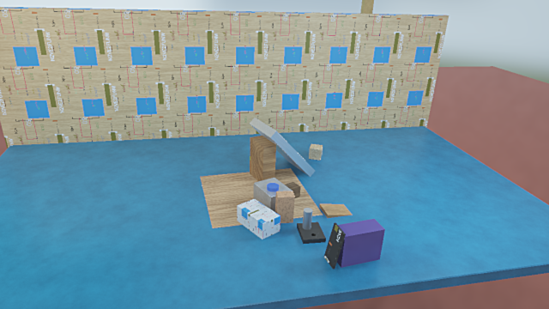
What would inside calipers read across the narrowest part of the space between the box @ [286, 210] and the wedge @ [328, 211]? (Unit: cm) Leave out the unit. 8.9
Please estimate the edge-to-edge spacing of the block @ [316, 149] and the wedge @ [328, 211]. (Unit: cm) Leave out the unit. 28.2
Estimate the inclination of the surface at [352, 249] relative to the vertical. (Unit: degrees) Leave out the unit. 0
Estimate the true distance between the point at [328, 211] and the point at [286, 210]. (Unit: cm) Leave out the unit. 12.5
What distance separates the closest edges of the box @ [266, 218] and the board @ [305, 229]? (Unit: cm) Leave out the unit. 4.5
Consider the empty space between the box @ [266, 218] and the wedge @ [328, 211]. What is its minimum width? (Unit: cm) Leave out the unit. 14.0
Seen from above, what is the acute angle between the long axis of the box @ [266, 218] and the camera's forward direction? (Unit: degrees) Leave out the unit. 42
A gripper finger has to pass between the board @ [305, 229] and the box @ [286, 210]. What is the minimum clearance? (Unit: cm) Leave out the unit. 2.0
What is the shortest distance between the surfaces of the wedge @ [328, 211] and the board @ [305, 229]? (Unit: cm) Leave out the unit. 4.5
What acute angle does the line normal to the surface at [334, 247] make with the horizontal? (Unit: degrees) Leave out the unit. 10
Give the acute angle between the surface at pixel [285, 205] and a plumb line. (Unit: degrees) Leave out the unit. 0
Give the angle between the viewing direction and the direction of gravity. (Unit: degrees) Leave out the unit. 66
